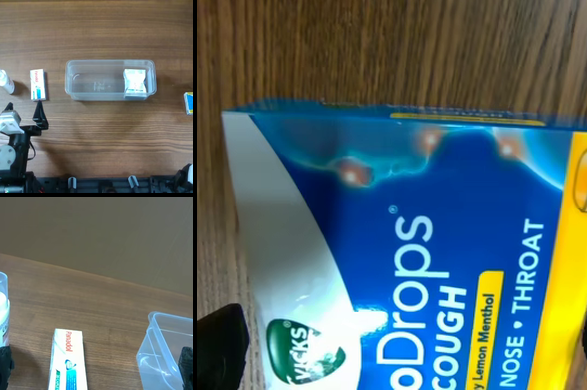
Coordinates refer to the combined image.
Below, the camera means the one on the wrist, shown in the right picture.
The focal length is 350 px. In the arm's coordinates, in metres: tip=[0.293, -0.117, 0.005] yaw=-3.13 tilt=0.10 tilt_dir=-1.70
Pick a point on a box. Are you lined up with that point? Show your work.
Box: at (428, 238)
Spot straight below the gripper: (423, 322)
Offset right in the image ≈ 0.001 m
Offset up in the image ≈ 0.030 m
Image right, in the arm's axes = (cos(yaw), sin(yaw)) = (cos(-3.13), sin(-3.13)) = (-1.000, -0.012)
Image up, in the arm's axes = (-sin(yaw), cos(yaw)) = (0.012, -1.000)
Move = offset right × image right + offset up × image up = 0.001 × (-1.000, -0.012) + 0.030 × (0.012, -1.000) = (-0.001, -0.030) m
Target = tip + move = (0.293, -0.117) + (-0.001, -0.030) = (0.292, -0.147) m
Distance to move = √((-0.001)² + (-0.030)²) = 0.030 m
Lined up (within 0.02 m)? 0.030 ≥ 0.02, so no
